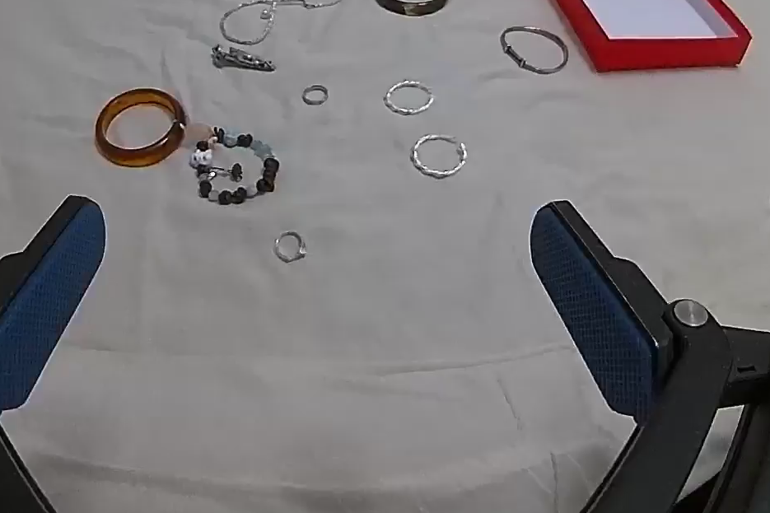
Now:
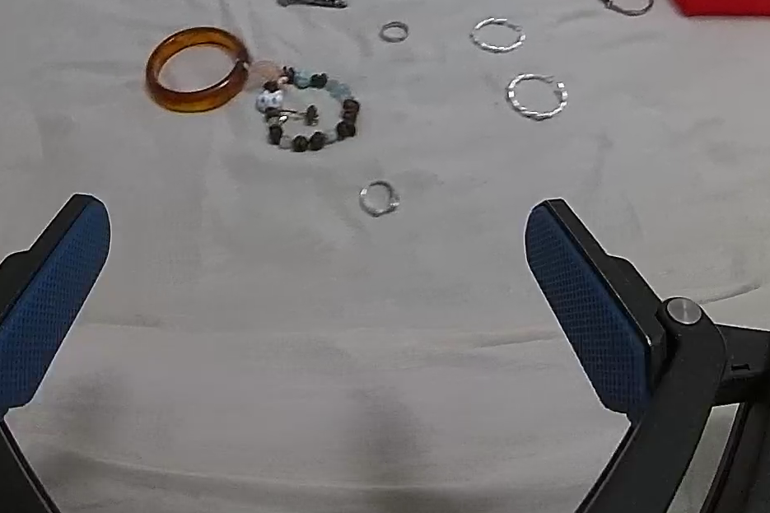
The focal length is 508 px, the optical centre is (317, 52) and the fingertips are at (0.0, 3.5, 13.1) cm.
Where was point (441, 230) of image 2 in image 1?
[345, 275]
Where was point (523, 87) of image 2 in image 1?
[427, 147]
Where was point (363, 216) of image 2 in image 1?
[277, 262]
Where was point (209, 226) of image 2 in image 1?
[152, 267]
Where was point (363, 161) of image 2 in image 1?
[280, 214]
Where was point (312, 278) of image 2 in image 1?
[234, 313]
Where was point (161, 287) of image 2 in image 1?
[114, 317]
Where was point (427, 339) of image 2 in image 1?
[331, 367]
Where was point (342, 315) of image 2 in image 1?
[262, 346]
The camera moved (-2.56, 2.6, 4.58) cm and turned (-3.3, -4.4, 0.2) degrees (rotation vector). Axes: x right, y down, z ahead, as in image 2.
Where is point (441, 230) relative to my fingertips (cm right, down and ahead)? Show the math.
In image 1: (345, 275)
Lens distortion: too large to triangulate
Depth ≈ 24.5 cm
Right of the camera ≈ 6.4 cm
Down from the camera ≈ 9.1 cm
Offset = (right, down, depth) - fingertips = (6.4, 9.1, 24.5) - (0.0, 3.5, 13.1) = (6.4, 5.6, 11.4) cm
Between the fingers? no
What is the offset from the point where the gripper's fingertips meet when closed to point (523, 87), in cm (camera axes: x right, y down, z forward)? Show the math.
In image 1: (427, 147)
Lens distortion: too large to triangulate
Depth ≈ 31.4 cm
Right of the camera ≈ 13.5 cm
Down from the camera ≈ 2.3 cm
Offset = (right, down, depth) - fingertips = (13.5, 2.3, 31.4) - (0.0, 3.5, 13.1) = (13.5, -1.2, 18.3) cm
Between the fingers? no
